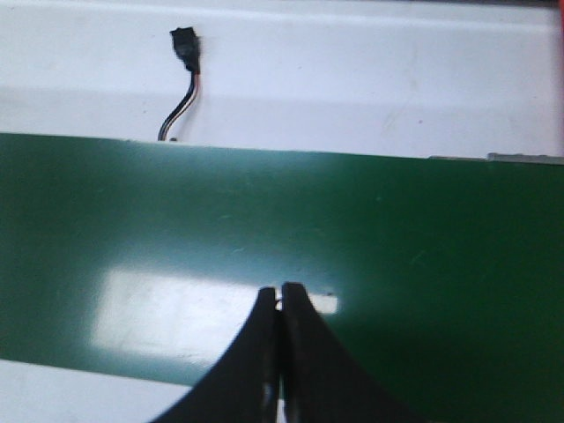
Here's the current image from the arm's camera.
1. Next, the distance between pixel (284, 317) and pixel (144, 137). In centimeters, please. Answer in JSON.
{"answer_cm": 30.2}
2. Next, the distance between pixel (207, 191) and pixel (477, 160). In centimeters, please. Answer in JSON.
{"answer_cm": 16.3}
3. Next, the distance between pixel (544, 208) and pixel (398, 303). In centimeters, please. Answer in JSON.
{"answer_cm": 9.8}
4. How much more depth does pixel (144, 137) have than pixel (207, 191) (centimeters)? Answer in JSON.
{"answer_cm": 9.5}
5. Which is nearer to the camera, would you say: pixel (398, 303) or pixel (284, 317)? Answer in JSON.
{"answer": "pixel (284, 317)"}
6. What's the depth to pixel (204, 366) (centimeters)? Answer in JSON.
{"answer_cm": 24.3}
